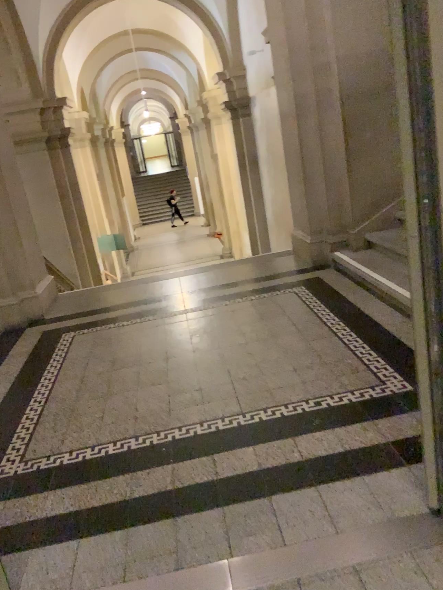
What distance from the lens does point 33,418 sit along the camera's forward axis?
133 inches

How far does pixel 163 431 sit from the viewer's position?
2995mm

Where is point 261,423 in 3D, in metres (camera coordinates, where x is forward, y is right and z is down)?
(2.91, 0.21, 0.68)

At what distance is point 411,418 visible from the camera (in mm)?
2695

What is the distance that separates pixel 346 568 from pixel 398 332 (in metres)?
2.06

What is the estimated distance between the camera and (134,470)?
2681 millimetres

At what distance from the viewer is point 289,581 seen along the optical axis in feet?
6.17

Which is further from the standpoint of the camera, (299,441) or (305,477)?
(299,441)

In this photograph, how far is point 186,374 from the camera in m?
3.66

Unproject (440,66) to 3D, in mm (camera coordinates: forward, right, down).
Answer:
(1505, 601, -629)

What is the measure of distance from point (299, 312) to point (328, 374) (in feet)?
3.90

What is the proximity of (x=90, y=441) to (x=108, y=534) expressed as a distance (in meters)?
0.82

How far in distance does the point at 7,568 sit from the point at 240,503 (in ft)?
3.09

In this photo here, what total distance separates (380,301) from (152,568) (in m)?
2.83

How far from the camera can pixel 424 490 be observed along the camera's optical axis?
6.89ft

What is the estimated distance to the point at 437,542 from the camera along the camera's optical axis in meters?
1.94

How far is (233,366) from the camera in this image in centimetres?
366

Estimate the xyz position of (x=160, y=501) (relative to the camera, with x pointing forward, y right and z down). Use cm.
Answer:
(241, -27, 90)

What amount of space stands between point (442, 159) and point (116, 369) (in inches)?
115
